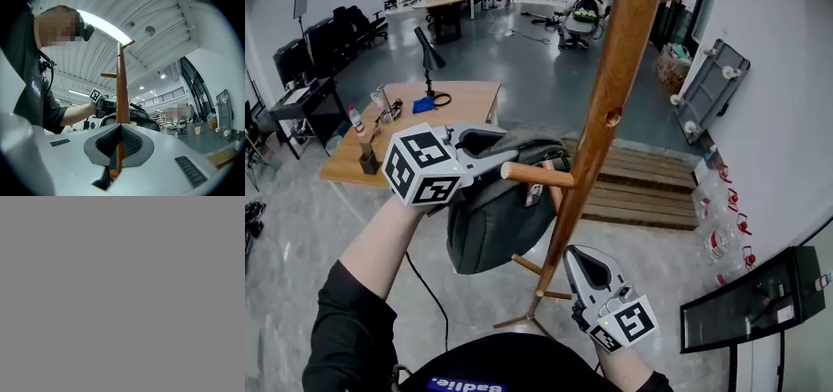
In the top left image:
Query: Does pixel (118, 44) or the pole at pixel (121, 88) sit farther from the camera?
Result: pixel (118, 44)
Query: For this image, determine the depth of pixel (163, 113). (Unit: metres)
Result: roughly 5.03 metres
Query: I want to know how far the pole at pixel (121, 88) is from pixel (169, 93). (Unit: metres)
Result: roughly 6.32 metres
